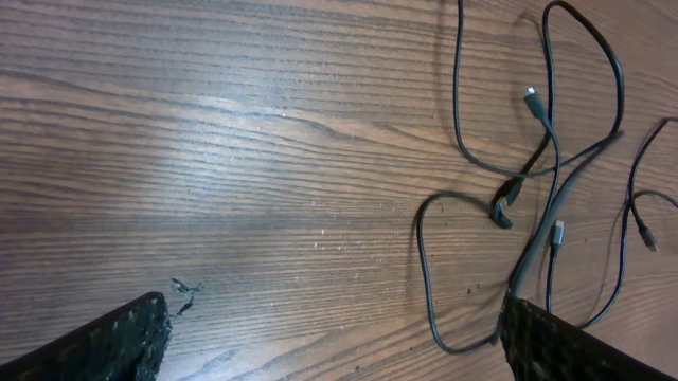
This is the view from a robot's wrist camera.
- depth at point 605,256 (cm): 45.4
- point 592,221 distance from lens (cm): 43.0
- distance from camera to point 97,316 (cm): 19.3
- viewer distance to point 285,39 (cm): 22.9
- camera depth of point 30,104 (cm): 17.2
- closest between point 654,37 and point 598,357: point 598,357
- line length point 598,357 to point 592,221 (cm): 45.7
- 3D distance between point 30,104 and point 285,39 (cm): 14.5
